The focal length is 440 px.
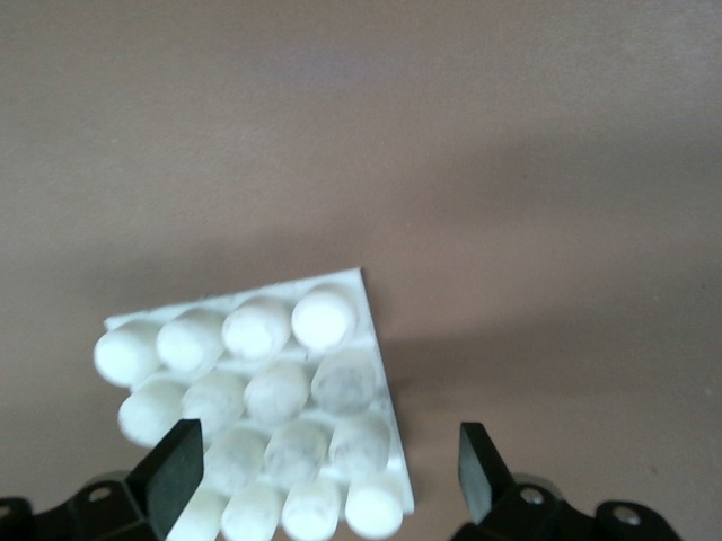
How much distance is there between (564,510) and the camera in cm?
10.2

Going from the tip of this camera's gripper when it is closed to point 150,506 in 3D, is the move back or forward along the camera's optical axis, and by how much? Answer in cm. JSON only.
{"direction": "back", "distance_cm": 5.1}

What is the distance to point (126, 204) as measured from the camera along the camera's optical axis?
201 millimetres

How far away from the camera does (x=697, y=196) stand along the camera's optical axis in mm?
174

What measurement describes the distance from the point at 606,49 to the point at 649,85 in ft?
0.07

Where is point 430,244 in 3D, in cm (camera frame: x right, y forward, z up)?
(2.9, 19.1, 1.2)

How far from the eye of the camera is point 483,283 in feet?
0.63

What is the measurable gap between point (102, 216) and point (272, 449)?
13.5cm

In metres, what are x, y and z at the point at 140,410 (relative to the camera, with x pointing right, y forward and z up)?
(-0.103, 0.201, -0.064)

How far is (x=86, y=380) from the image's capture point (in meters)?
0.23

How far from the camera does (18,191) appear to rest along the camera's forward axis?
0.20m

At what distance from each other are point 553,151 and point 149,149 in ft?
0.57

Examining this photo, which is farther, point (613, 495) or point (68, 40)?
point (613, 495)

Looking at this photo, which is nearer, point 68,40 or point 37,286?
point 68,40

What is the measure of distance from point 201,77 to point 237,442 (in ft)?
0.56

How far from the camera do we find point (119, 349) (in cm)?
19.2

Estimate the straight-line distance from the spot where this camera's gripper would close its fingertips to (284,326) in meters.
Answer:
0.05

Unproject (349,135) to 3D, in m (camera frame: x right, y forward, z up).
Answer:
(-0.006, 0.183, 0.057)

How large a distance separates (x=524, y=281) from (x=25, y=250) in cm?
23.7

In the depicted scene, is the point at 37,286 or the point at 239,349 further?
the point at 37,286

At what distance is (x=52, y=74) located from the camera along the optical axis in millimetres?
189

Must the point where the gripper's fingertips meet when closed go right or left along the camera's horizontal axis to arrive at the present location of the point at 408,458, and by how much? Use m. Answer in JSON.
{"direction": "right", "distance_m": 0.034}

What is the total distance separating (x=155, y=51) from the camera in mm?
182

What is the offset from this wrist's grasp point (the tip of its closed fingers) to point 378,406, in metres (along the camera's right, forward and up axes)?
(0.018, 0.046, -0.005)

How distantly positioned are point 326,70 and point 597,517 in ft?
0.57
